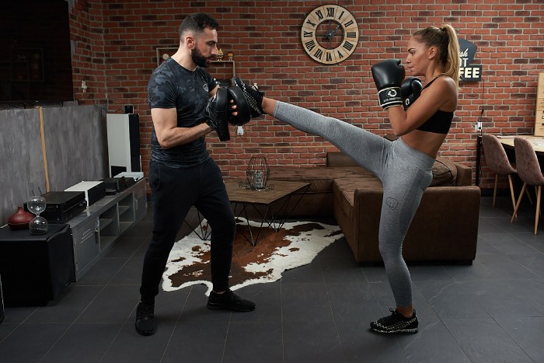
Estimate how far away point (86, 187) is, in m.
4.184
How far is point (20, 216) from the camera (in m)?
3.195
